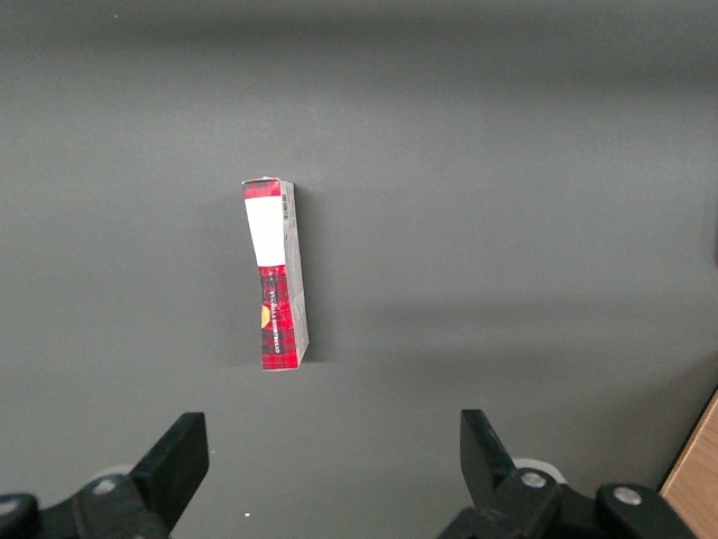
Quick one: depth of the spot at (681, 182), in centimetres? It's roughly 51.7 centimetres from the lens.
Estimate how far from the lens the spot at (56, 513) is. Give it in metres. It's roughly 0.095 metres from the lens.
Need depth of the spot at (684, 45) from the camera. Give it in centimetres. Roughly 48.8 centimetres.
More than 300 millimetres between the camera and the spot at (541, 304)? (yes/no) Yes.
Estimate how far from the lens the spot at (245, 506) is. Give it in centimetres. 60.5 centimetres, roughly.
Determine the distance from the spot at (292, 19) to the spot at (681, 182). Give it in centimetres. Approximately 49.3 centimetres.
